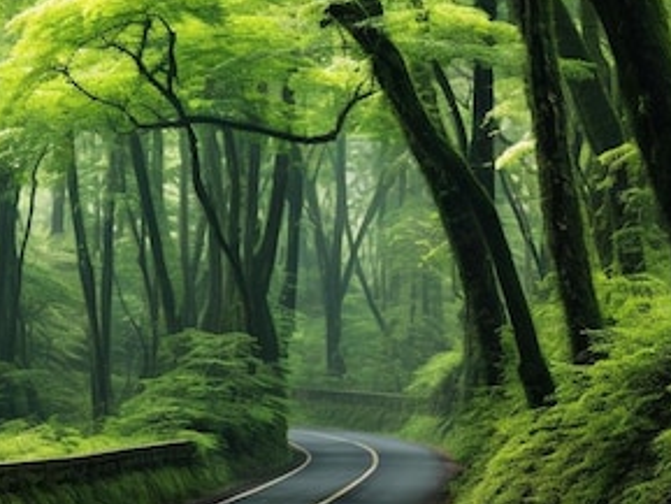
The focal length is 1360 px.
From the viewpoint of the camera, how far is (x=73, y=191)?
45658 mm

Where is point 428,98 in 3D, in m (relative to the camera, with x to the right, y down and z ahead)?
(1.93, -3.21, 29.06)

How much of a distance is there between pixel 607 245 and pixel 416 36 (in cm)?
530

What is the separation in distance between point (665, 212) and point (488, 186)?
20.8 metres

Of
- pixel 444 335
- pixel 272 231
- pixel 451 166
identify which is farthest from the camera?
pixel 444 335

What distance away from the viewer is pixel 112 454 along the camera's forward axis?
27.9 meters

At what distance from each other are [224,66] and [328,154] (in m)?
39.4

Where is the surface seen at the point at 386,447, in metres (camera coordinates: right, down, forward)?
(1.91, 7.30, 51.01)

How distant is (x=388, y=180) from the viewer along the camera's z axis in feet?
226

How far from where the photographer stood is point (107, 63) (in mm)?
34289

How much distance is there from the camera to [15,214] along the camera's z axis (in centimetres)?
4828

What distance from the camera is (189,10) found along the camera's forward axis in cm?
3179

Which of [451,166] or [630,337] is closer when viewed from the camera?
[630,337]

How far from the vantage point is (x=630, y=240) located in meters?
22.9

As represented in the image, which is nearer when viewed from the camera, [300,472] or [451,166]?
[451,166]

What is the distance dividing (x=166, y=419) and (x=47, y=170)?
7.79 metres

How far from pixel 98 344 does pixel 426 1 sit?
27420 millimetres

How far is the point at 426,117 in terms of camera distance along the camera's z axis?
77.3 feet

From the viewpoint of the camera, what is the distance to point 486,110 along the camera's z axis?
116 ft

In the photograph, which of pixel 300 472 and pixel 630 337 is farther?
pixel 300 472

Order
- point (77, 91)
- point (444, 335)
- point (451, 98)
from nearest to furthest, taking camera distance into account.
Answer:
point (451, 98) < point (77, 91) < point (444, 335)

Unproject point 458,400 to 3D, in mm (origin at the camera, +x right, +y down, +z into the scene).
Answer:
(4485, 5440, 50106)

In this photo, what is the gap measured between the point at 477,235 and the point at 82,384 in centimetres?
3539
